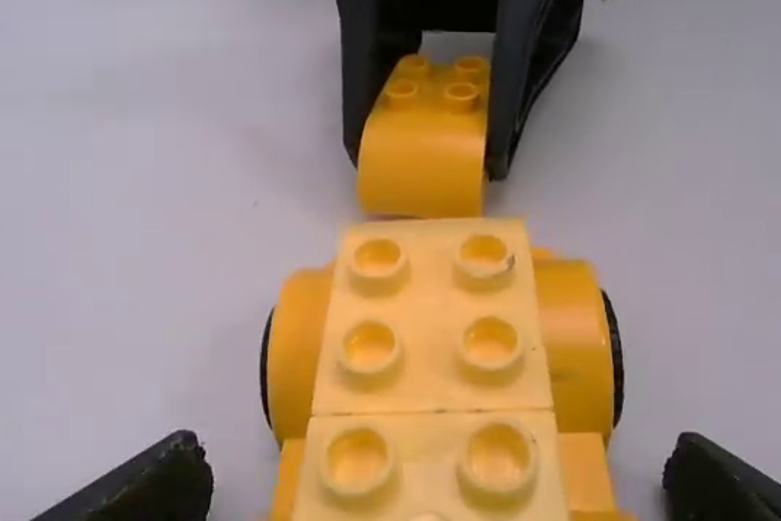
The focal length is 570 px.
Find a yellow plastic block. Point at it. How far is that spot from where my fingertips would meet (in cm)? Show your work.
Where the fingertips would meet: at (434, 465), depth ≈ 9.5 cm
Yellow plastic block: at (423, 508), depth ≈ 6.4 cm
Forward = object depth − fingertip depth = 6.4 − 9.5 = -3.1 cm
Right of the fingertips ≈ -0.1 cm
Down from the fingertips ≈ -0.6 cm
Total distance = √(forward² + right² + down²) = √((-3.1)² + (-0.1)² + (-0.6)²) = 3.2 cm
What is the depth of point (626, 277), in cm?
14.0
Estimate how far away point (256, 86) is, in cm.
22.0
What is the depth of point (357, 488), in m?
0.063
